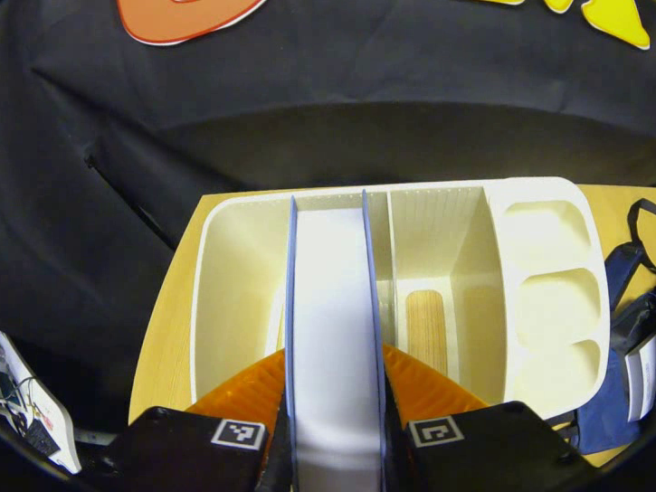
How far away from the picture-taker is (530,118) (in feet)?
0.946

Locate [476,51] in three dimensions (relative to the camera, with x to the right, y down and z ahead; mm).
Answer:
(178, -265, 233)

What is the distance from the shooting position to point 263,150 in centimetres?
42.2

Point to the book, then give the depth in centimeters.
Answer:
[337, 352], 11.6 centimeters

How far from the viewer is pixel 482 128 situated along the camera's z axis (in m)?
0.327

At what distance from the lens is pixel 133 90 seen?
12.52 inches

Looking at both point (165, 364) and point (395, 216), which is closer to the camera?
point (395, 216)

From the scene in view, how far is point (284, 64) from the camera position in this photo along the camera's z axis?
29.2 cm

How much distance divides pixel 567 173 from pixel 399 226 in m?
0.393

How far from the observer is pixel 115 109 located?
0.351 metres

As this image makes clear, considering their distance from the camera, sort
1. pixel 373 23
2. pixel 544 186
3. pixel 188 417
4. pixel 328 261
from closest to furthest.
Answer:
1. pixel 188 417
2. pixel 328 261
3. pixel 544 186
4. pixel 373 23

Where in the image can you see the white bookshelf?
[541, 297]

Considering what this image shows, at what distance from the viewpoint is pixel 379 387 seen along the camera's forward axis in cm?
10.2

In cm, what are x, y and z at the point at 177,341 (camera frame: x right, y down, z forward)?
(-22.0, 16.1, 35.8)

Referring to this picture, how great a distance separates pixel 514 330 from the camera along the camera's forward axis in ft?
0.555

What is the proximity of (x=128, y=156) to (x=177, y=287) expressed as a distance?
35.2 cm

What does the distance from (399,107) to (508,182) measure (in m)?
0.198

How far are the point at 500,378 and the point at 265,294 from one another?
0.270 metres

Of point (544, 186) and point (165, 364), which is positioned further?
point (165, 364)
